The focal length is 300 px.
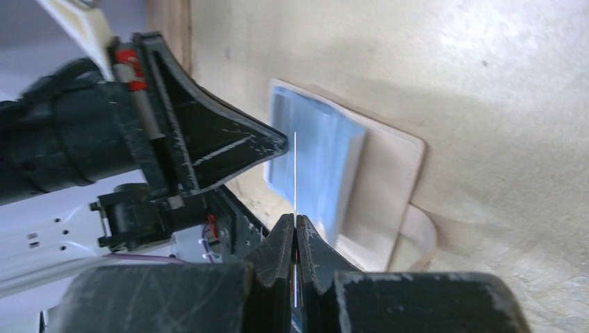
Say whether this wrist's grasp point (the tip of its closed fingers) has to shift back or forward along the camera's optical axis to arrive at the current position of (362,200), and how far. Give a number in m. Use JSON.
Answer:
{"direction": "forward", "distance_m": 0.065}

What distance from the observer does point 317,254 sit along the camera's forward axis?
9.0 cm

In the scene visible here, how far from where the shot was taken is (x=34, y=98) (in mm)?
163

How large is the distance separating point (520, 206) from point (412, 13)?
0.108 m

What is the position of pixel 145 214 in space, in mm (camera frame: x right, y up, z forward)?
(-204, -57, 397)

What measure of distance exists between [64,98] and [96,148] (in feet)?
0.102

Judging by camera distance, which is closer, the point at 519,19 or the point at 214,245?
the point at 519,19

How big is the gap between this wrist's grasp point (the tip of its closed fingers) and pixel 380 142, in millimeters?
80

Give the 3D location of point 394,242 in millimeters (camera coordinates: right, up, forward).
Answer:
(62, -47, 198)

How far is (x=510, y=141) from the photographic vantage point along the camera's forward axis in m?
0.132

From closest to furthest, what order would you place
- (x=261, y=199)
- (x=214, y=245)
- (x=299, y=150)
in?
(x=299, y=150), (x=261, y=199), (x=214, y=245)

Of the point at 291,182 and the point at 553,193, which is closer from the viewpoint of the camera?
the point at 553,193

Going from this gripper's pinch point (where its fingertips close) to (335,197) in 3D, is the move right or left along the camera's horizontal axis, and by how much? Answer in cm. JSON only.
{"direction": "right", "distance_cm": 2.8}

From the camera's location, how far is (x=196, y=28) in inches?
15.70

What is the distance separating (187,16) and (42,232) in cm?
32.2

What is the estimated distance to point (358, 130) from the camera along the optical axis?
0.649 feet

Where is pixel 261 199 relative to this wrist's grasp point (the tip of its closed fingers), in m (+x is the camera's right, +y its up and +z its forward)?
(-0.042, -0.007, 0.197)

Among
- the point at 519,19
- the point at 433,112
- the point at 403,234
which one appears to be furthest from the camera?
the point at 403,234

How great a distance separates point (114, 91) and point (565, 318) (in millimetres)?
233

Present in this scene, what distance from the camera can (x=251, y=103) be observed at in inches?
12.46

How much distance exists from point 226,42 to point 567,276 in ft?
1.125

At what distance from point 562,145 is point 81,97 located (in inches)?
9.11

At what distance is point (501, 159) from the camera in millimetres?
136

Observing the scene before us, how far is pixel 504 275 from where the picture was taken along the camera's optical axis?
145 millimetres

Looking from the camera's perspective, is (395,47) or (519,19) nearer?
(519,19)

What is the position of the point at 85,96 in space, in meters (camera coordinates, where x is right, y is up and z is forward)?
(-0.119, 0.042, 0.166)

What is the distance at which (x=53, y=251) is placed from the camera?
0.344 metres
